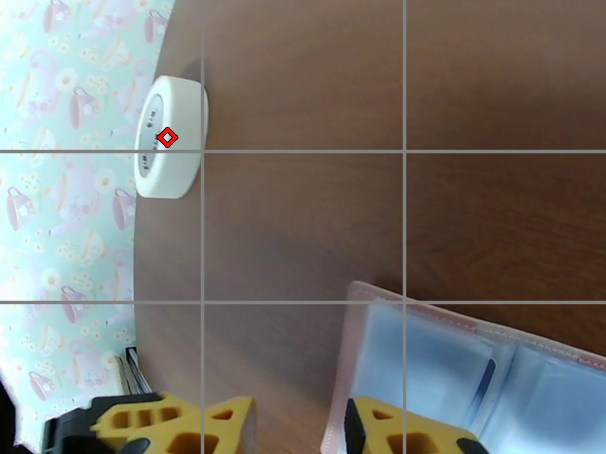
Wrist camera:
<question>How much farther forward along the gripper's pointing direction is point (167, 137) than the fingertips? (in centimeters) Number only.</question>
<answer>18.9</answer>
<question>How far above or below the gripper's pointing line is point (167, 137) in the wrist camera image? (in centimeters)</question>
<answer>4.2 up</answer>
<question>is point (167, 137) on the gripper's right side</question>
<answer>No</answer>
